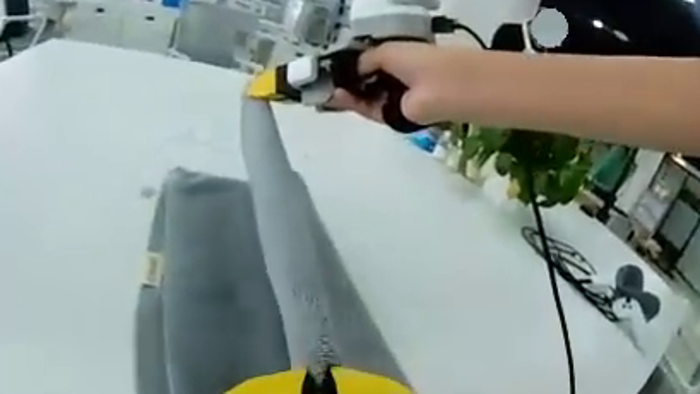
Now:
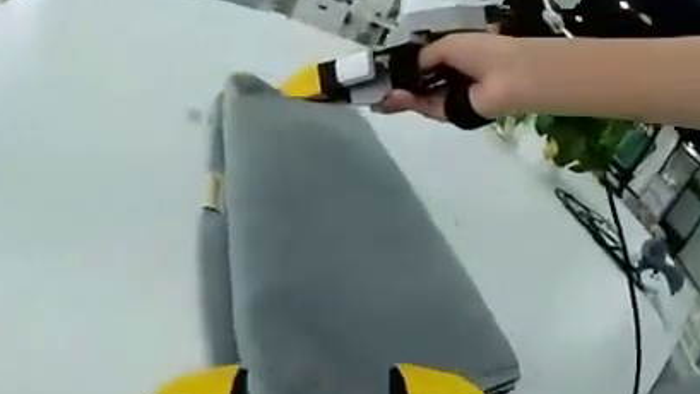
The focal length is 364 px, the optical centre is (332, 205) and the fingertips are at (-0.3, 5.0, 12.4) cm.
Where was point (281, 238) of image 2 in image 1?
[213, 293]
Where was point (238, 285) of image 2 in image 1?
[172, 351]
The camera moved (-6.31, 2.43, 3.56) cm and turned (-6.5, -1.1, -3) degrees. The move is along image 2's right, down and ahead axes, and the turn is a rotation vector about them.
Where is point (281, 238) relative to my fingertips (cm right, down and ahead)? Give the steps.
Match in image 1: (213, 293)
Lens distortion: too large to triangulate
Estimated depth ≈ 20.7 cm
Right of the camera = (x - centre x) · depth / focal length = (281 - 332) · 20.7 / 364 = -2.9 cm
Down from the camera = (y - centre y) · depth / focal length = (238 - 205) · 20.7 / 364 = 1.9 cm
Offset = (right, down, depth) - fingertips = (-2.9, 1.9, 20.7) - (-0.3, 5.0, 12.4) = (-2.6, -3.1, 8.3) cm
Would the fingertips close on that exact spot? no
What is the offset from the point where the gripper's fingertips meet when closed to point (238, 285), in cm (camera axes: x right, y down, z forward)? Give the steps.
Match in image 1: (172, 351)
Lens distortion: too large to triangulate
Estimated depth ≈ 17.6 cm
Right of the camera ≈ -4.7 cm
Down from the camera ≈ 4.0 cm
Offset = (right, down, depth) - fingertips = (-4.7, 4.0, 17.6) - (-0.3, 5.0, 12.4) = (-4.4, -1.0, 5.2) cm
Would the fingertips close on that exact spot? no
